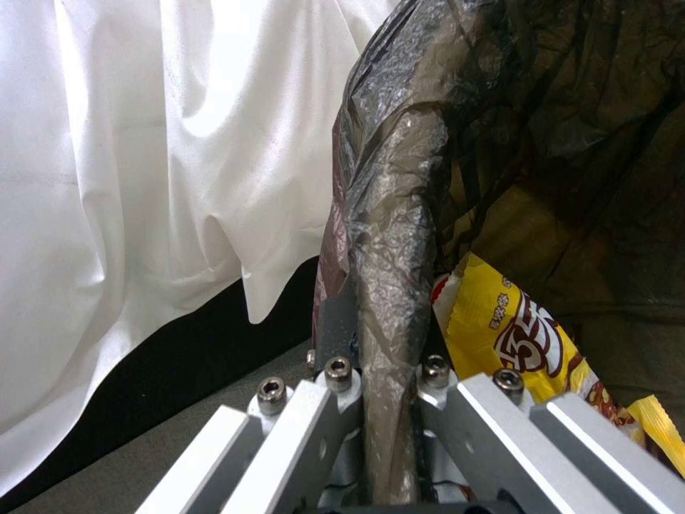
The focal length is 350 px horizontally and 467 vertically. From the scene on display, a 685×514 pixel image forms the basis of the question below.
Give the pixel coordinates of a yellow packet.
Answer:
[514, 335]

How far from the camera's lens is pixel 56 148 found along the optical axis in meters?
0.226

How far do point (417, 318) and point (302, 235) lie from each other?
0.181 meters

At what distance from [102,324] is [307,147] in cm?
19.3

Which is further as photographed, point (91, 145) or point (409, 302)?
point (91, 145)

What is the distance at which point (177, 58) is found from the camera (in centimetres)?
21.9

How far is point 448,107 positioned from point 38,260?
26.6 cm

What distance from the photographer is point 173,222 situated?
0.265 metres

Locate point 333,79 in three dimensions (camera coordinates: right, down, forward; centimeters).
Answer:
(-0.6, -10.0, 25.7)

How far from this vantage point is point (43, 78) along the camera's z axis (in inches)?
8.59

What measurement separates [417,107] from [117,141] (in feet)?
0.714

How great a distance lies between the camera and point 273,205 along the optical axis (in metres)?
0.249

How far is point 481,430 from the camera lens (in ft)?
0.265

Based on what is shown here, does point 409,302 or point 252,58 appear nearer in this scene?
point 409,302

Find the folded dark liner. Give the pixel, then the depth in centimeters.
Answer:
(389, 235), 11.1 centimeters

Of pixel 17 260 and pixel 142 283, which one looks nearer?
pixel 17 260

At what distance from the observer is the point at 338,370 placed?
102 mm

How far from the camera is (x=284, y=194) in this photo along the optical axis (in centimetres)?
25.0

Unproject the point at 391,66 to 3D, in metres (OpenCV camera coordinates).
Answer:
(0.018, -0.052, 0.125)
